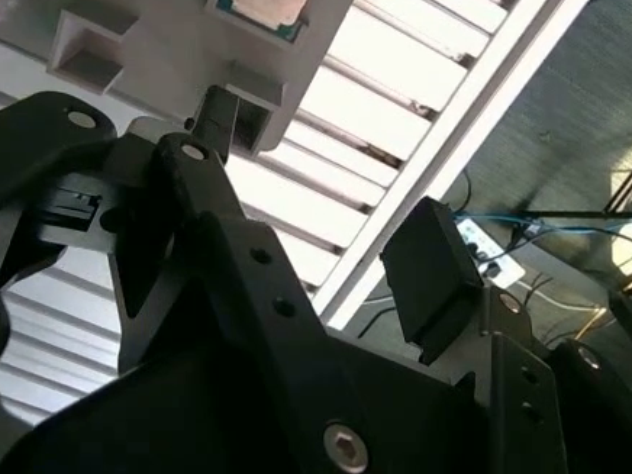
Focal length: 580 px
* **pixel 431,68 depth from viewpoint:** 35 centimeters
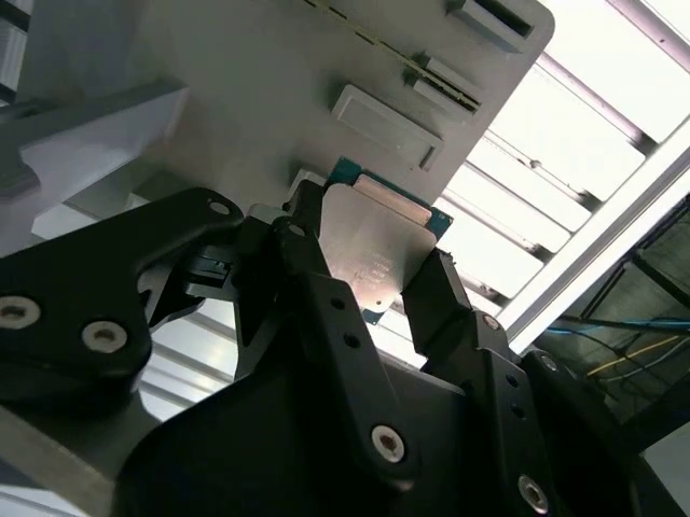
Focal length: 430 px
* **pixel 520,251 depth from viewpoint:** 26 centimeters
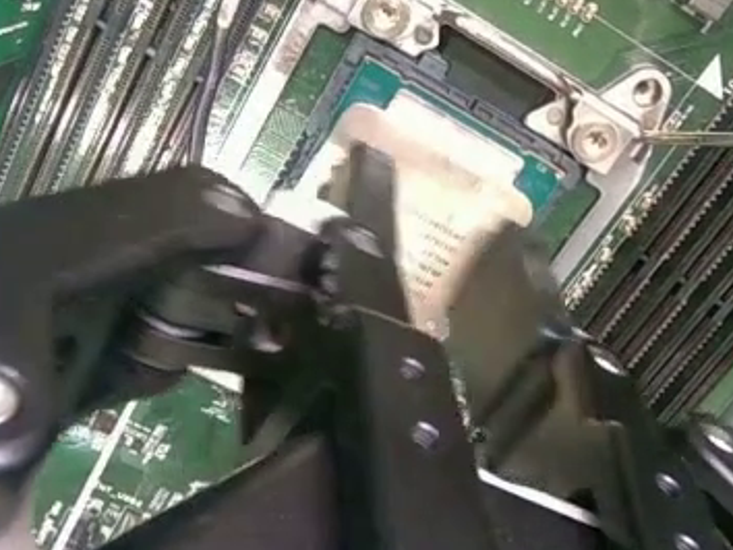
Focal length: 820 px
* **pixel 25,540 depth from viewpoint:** 7 centimeters
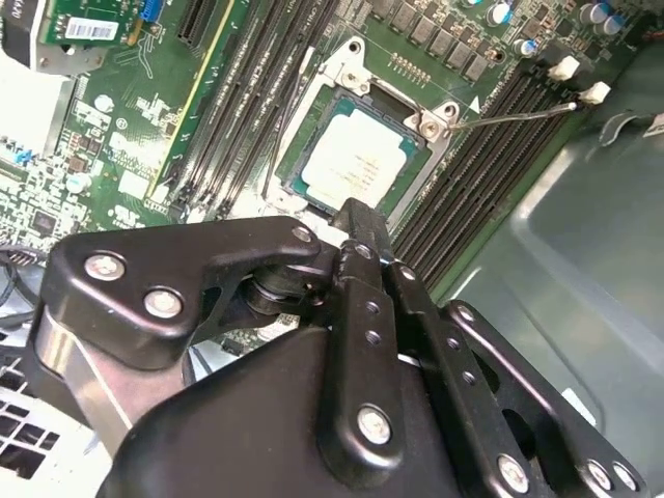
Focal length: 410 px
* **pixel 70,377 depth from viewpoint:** 7 centimeters
